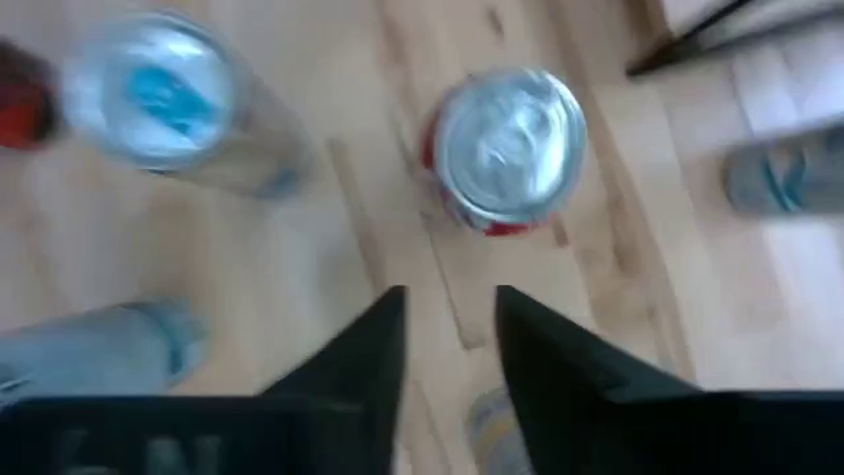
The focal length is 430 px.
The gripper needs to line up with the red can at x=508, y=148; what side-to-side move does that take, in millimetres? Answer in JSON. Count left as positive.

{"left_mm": -21}

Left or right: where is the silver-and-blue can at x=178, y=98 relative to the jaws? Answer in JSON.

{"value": "left"}

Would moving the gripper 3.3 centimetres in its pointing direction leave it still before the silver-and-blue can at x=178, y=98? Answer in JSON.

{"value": true}

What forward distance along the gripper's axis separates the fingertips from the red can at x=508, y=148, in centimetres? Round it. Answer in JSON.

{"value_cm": 6}

